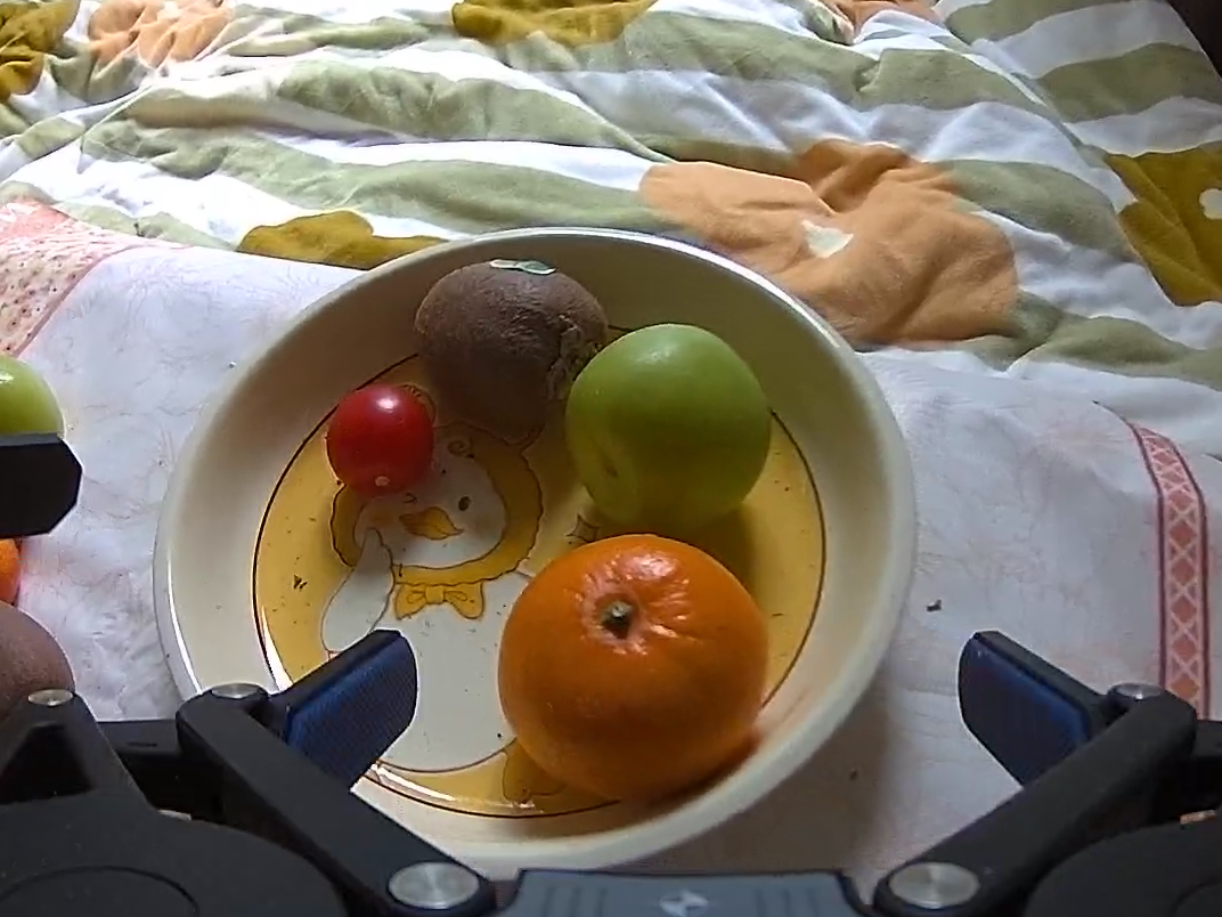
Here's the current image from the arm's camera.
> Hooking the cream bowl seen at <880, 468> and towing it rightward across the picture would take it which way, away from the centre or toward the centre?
Away from the centre
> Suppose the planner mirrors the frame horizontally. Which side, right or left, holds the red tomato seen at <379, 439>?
Right
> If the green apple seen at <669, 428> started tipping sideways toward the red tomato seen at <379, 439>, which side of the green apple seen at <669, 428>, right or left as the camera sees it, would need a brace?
Left
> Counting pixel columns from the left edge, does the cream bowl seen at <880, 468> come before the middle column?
No
